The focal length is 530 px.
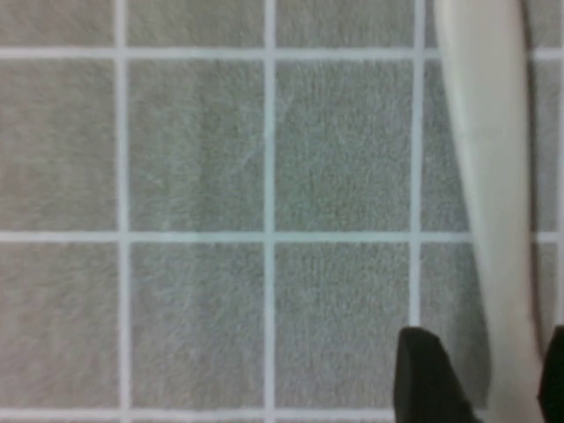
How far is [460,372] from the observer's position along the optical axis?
5.85 inches

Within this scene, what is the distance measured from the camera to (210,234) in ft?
0.468

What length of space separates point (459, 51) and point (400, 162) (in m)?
0.031

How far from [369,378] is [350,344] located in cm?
1.2

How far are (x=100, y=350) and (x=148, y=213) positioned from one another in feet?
0.128

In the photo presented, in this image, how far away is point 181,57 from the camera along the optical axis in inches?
5.52

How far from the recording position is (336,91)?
0.463ft

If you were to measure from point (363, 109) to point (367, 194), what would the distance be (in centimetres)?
2.2

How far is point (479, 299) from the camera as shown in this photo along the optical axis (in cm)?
15.0

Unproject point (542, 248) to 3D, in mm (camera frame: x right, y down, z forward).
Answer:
(73, 7, 149)

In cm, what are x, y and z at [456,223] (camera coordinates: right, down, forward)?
(4.8, 0.0, 14.5)

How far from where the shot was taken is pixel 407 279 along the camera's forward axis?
145mm

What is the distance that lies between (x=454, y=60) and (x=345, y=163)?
37mm

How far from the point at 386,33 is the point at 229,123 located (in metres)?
0.047

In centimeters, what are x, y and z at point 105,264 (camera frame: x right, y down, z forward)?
(-4.7, 1.1, 14.3)

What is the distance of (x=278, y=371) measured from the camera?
0.146 meters

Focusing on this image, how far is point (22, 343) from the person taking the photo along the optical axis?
0.144 metres

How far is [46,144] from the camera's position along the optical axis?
0.141 m
